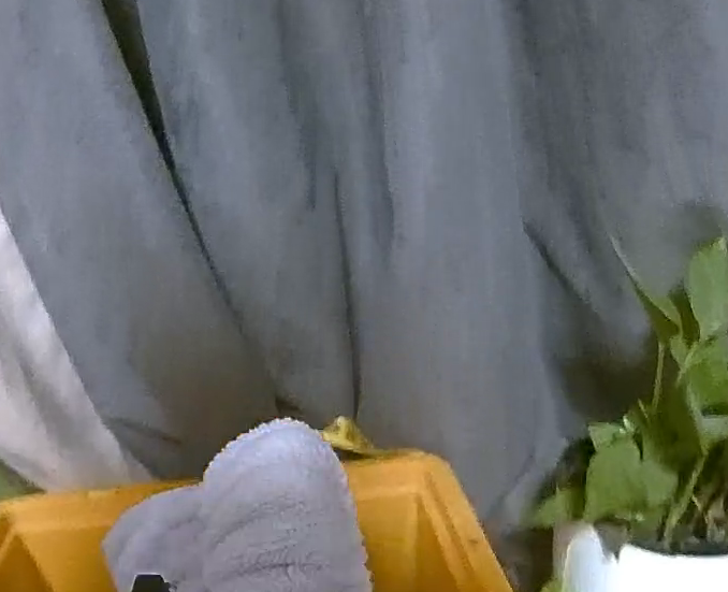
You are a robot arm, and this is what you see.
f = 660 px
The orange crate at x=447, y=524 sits 34 centimeters from the camera.
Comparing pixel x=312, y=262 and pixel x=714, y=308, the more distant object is pixel x=312, y=262.
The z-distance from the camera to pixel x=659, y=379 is 33 centimeters.
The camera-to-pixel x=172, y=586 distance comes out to 9 centimeters.
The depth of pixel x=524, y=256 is 38 centimeters.
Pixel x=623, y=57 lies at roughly 35 centimeters from the camera.
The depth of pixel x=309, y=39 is 38 centimeters.
